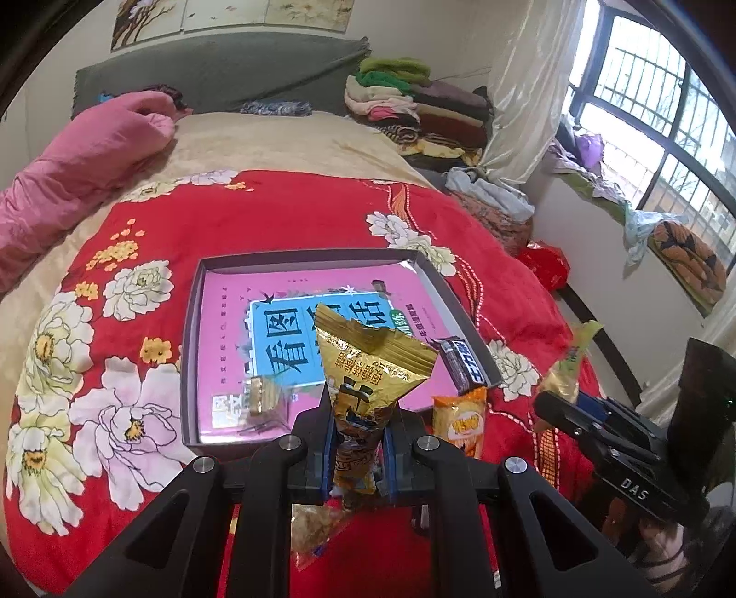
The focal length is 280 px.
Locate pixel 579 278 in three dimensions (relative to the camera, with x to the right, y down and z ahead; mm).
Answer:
(1303, -223, 1330)

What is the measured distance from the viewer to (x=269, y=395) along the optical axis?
21.5 cm

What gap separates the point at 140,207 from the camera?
39.0 cm

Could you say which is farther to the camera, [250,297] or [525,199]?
[525,199]

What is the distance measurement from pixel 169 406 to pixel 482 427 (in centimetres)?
28.3

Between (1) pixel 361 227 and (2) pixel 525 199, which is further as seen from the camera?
(2) pixel 525 199

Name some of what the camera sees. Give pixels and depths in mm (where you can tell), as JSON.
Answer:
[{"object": "grey headboard", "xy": [216, 74]}, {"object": "pink quilt", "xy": [78, 170]}, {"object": "bed", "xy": [285, 143], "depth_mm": 825}, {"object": "curtained window", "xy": [653, 106]}, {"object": "red flowered blanket", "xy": [295, 221], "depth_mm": 452}]

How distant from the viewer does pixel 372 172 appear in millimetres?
741

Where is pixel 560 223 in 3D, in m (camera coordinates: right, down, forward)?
(1.223, -0.567, 1.374)

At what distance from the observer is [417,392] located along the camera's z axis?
27.6cm

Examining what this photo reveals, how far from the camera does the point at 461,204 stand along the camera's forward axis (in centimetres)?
142.6

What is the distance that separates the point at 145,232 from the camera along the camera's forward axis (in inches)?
13.75

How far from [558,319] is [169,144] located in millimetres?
1307

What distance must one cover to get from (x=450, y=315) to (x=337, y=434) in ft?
0.937

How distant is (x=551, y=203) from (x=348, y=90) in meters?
1.524

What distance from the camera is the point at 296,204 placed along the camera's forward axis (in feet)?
1.609

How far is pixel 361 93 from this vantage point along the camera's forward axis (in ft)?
4.519

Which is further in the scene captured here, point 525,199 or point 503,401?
point 525,199
